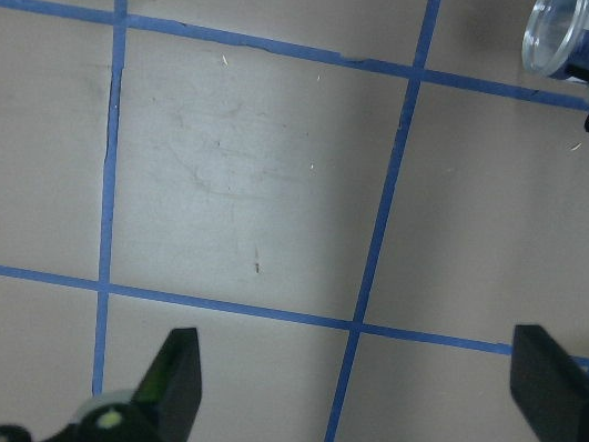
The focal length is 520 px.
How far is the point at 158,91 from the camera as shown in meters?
0.430

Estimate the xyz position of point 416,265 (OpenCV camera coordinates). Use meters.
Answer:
(0.112, 0.041, 0.473)

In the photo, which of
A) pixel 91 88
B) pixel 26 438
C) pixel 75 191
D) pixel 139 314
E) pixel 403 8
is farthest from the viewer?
pixel 139 314

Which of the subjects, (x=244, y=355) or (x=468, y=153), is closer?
(x=468, y=153)

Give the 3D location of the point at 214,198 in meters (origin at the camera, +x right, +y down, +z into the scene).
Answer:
(-0.070, -0.020, 0.458)

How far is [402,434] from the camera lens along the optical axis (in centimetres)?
53.7

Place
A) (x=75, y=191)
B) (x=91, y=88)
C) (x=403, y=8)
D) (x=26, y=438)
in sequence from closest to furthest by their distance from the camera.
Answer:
(x=26, y=438) < (x=403, y=8) < (x=91, y=88) < (x=75, y=191)

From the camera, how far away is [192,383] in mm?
139

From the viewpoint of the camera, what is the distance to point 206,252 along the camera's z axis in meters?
0.476

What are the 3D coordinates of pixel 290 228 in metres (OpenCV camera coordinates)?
(-0.004, 0.006, 0.465)

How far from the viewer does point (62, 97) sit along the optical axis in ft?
1.425

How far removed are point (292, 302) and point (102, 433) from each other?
0.397 m

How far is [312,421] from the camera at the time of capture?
1.752 ft

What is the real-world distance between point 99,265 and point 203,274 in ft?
0.312

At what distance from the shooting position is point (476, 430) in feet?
1.744

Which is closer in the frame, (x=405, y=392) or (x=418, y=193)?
(x=418, y=193)

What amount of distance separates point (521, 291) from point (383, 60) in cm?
24.9

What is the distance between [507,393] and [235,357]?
0.274 m

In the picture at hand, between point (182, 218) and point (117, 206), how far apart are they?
0.058 m

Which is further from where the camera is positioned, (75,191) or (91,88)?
(75,191)

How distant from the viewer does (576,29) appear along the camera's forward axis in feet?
1.093

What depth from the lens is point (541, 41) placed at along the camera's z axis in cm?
38.7

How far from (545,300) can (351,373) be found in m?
0.198
